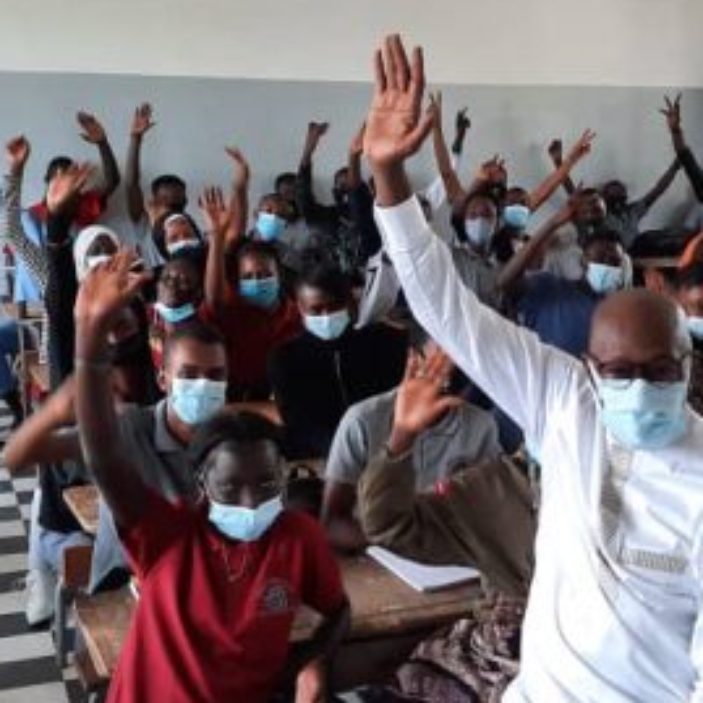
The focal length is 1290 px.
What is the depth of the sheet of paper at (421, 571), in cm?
293.0
